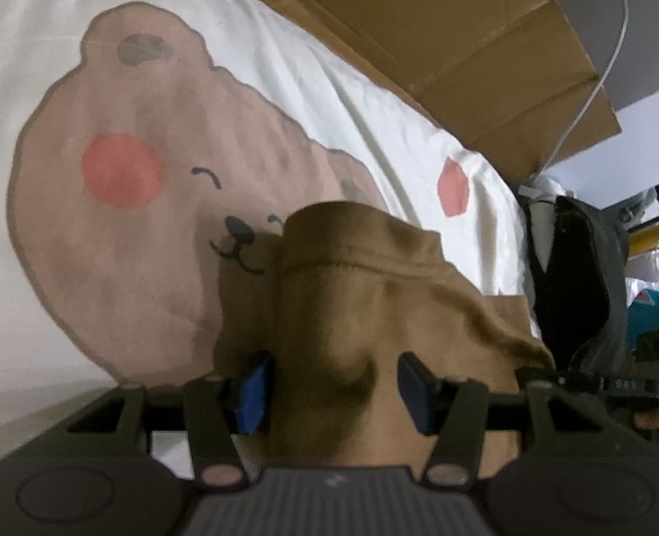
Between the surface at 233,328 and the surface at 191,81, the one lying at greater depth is the surface at 191,81.
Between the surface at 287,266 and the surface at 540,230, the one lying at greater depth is the surface at 540,230.
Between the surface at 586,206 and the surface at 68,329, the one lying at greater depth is the surface at 586,206.
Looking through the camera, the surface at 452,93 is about 39 centimeters away.
